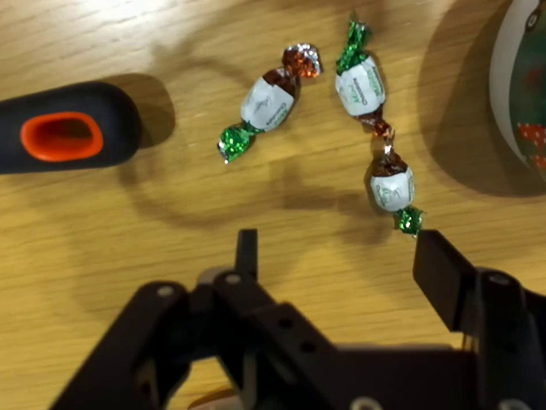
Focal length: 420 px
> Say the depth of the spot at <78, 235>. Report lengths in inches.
~9.2 in
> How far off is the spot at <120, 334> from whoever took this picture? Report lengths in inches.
~3.8 in
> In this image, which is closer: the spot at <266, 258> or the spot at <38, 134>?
The spot at <38, 134>
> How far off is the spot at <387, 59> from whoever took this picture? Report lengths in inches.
~7.6 in
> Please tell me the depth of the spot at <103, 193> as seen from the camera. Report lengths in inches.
~8.8 in
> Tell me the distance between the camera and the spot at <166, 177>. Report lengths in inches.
~8.6 in
